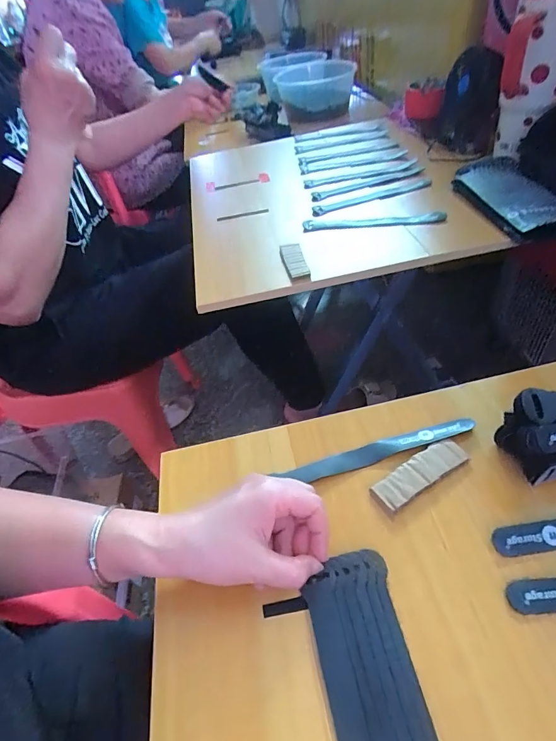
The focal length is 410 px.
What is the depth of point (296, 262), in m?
0.535
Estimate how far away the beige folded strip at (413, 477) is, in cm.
34.6
